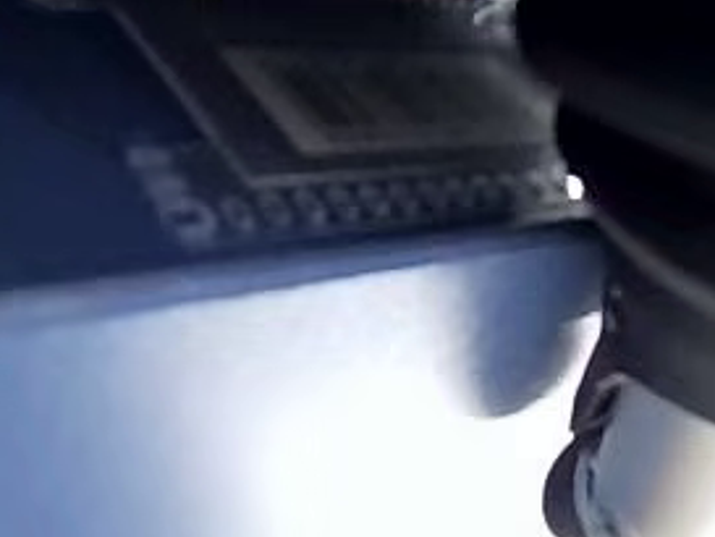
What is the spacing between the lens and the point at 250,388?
0.072 metres

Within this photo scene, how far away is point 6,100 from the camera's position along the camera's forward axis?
0.071 meters

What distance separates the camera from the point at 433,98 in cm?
9.1

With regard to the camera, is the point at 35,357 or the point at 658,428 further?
the point at 658,428

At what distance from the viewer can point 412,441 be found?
9.4cm

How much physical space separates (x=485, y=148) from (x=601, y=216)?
2.3 cm

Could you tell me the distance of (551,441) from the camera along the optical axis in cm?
11.5

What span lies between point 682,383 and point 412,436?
3.2 cm

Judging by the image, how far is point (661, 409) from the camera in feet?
0.252

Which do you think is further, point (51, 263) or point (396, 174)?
point (396, 174)

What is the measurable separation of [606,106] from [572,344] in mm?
46

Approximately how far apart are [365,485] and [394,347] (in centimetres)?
2.4

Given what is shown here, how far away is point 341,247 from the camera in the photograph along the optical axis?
7.0 centimetres

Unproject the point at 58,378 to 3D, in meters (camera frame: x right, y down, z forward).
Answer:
(-0.023, 0.009, 0.060)

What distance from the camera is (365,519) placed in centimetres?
10.1

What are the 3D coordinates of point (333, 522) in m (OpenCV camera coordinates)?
(-0.003, 0.032, 0.097)

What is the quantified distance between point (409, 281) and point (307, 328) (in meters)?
0.011

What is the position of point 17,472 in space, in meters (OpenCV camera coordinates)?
(-0.028, 0.017, 0.064)

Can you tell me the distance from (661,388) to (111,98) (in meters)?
0.059

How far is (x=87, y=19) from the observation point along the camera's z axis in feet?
0.277
